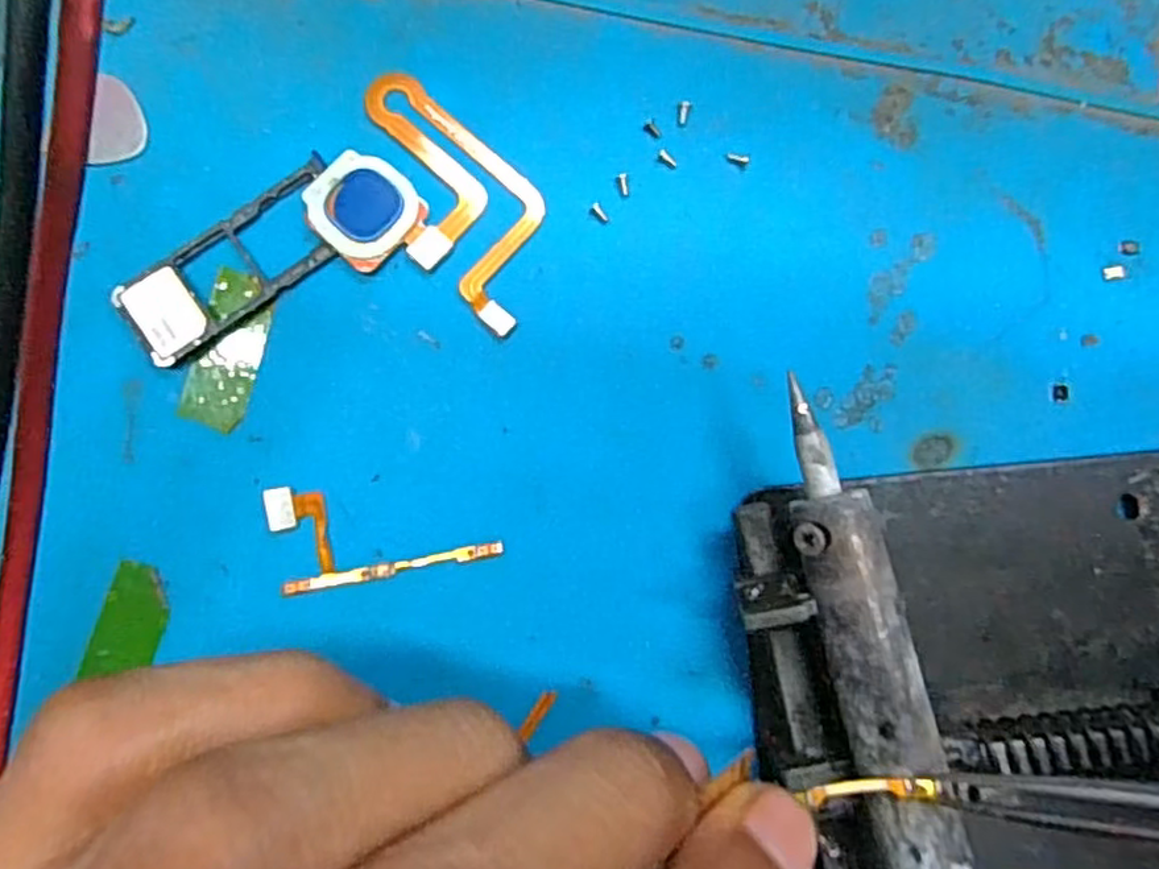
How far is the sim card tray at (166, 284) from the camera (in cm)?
12.4
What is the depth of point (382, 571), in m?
0.118
